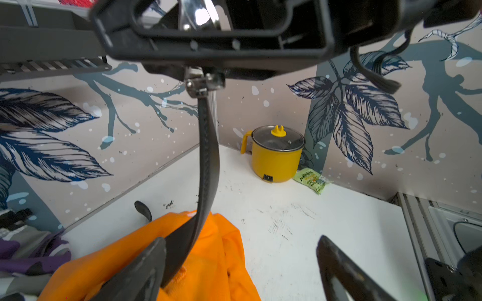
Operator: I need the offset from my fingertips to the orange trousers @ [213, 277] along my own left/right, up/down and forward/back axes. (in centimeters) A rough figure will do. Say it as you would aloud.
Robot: left by four centimetres; down by twenty centimetres; forward by nine centimetres
